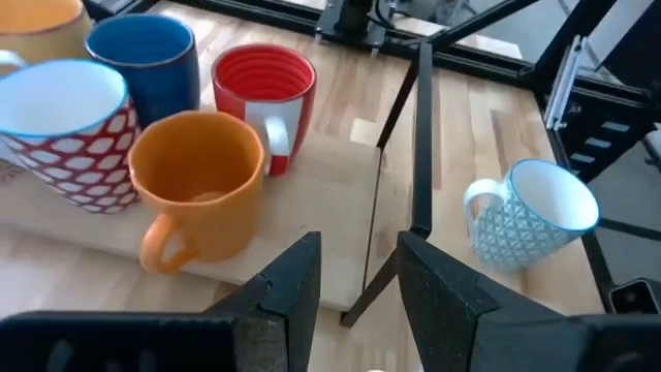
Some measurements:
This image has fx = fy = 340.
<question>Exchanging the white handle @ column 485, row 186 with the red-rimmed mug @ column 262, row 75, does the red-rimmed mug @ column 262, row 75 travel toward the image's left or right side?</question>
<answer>right</answer>
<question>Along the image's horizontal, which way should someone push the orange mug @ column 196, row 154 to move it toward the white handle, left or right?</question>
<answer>right</answer>
